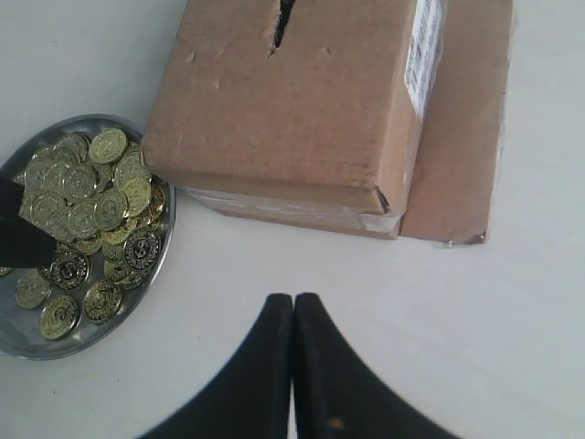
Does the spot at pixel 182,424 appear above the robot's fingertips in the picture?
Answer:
no
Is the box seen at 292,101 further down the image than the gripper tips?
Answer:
no
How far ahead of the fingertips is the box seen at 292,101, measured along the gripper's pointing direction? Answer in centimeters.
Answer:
around 13.3 centimeters
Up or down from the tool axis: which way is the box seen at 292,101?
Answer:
up
